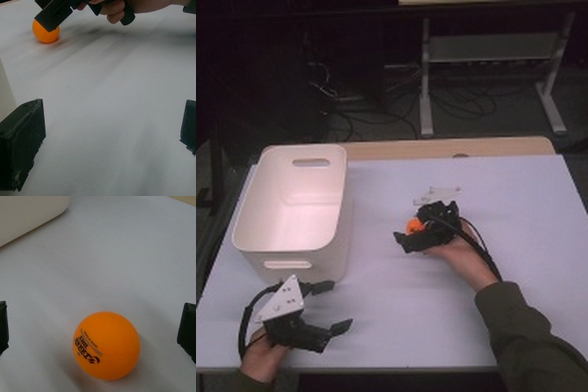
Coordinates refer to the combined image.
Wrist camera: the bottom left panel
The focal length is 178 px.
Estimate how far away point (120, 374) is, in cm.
9.7
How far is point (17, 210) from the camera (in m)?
0.167
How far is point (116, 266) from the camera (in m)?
0.173
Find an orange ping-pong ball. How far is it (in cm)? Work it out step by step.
Pixel: (106, 344)
Opposite edges: (106, 311), (106, 380)
Size in pixels = 380 − 311 = 69 px
Physical size ≈ 3.8 cm
Distance = focal length × physical size / size in pixels = 178 × 3.8 / 69 = 9.8 cm
